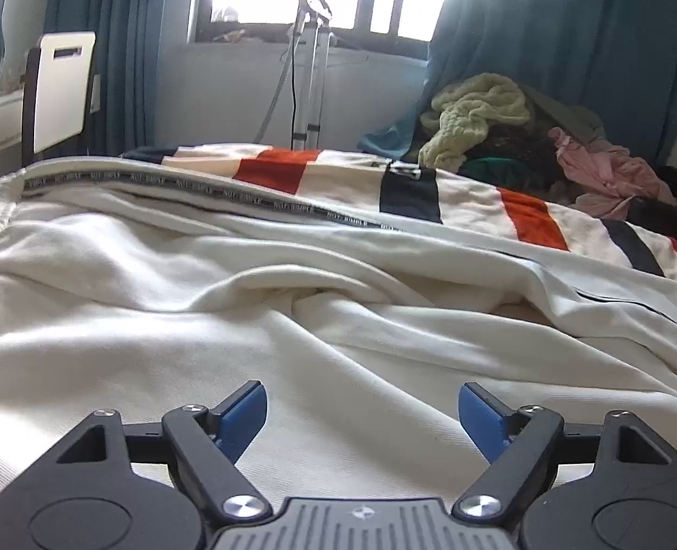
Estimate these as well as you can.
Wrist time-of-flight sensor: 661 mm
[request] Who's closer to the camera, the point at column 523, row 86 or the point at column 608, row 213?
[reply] the point at column 608, row 213
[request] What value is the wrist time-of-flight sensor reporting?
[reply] The wrist time-of-flight sensor reports 661 mm.
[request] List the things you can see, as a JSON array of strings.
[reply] ["white cloth", "striped bed cover", "gripper fingers", "blue curtains", "window", "chair", "metal stand", "pile of fabrics"]
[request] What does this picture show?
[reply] A gripper with blue-padded fingers is held over a rumpled white cloth on a bed, with a pile of fabrics, blue curtains and a window in the background.
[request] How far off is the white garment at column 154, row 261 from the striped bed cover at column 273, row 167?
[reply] 0.301 meters
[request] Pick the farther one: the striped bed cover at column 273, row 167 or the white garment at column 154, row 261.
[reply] the striped bed cover
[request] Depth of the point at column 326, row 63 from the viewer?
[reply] 1.537 meters
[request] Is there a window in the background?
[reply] Yes, there is a window at the top of the view.
